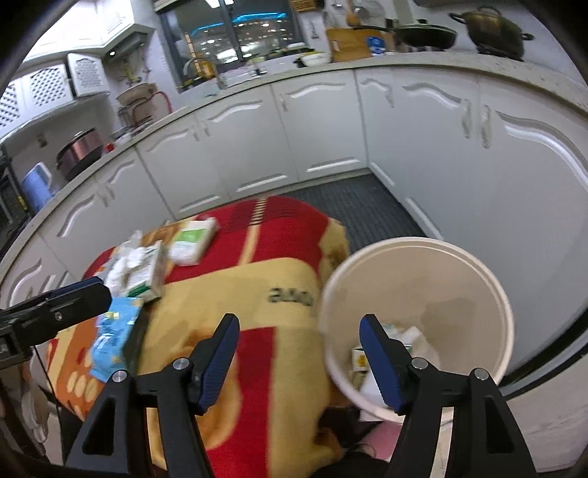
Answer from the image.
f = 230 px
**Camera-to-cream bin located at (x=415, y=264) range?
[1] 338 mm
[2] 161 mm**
1

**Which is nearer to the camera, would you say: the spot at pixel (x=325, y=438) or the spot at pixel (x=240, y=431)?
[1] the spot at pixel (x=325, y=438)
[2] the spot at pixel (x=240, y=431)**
2

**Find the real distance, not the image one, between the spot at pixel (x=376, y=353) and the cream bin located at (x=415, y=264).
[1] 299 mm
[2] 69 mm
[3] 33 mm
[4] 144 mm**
1

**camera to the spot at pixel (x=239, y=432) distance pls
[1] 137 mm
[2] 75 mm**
1

